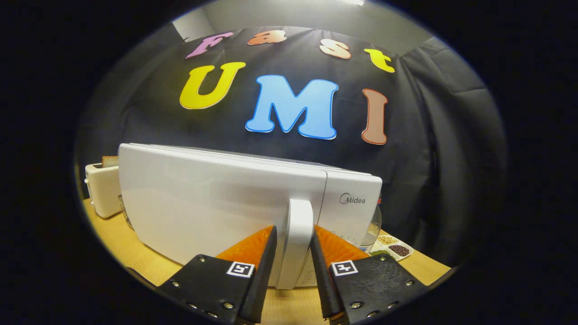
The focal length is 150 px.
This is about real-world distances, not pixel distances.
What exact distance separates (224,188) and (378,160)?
1.935 ft

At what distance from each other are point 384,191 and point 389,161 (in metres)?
0.151

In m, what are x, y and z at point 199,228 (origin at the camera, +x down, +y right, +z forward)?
(0.076, -0.105, 0.128)

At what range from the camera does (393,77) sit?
516 millimetres

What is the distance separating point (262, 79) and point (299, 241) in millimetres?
624

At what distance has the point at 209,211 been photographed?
127 mm

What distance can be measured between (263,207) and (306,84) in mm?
561

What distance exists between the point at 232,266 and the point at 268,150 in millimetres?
466

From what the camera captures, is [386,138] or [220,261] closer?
[220,261]

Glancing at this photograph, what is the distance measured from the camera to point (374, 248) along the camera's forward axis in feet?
0.990

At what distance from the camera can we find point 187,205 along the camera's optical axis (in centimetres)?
12.5

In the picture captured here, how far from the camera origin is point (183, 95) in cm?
44.7

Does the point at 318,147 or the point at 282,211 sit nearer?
the point at 282,211

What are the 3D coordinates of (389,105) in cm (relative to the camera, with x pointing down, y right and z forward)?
(-33.3, 44.7, 51.8)

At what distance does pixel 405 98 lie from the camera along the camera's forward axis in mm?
519

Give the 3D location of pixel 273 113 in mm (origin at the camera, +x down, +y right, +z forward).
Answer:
(-224, -71, 494)

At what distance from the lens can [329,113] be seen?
0.501 meters

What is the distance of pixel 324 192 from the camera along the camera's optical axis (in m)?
0.135

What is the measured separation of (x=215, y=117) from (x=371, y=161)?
2.124ft

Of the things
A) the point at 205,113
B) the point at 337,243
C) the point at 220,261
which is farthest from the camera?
the point at 205,113

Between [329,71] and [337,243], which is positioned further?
[329,71]

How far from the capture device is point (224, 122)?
19.08 inches

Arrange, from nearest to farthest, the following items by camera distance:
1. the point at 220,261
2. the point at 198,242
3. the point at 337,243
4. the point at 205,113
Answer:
the point at 220,261 < the point at 337,243 < the point at 198,242 < the point at 205,113
